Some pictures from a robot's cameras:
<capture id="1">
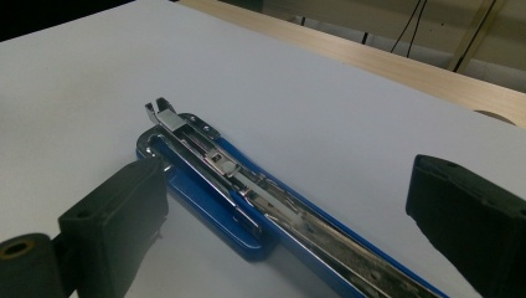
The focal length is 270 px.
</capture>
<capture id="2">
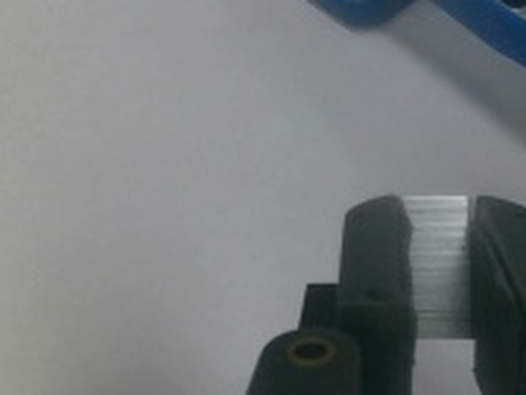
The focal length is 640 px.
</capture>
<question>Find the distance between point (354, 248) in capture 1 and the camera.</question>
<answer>12.3 centimeters</answer>
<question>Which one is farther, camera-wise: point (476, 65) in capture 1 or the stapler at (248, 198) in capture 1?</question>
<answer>point (476, 65) in capture 1</answer>
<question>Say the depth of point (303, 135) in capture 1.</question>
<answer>22.6 centimeters</answer>
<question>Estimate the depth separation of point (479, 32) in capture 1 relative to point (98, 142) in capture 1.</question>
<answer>84.1 centimeters</answer>
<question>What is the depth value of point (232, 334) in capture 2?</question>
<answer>16.7 centimeters</answer>
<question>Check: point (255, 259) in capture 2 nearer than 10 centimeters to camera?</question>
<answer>no</answer>
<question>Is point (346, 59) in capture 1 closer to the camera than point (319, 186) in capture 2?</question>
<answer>no</answer>
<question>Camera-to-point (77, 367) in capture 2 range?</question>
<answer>17.6 centimeters</answer>
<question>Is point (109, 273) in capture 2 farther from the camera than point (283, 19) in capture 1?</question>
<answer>no</answer>
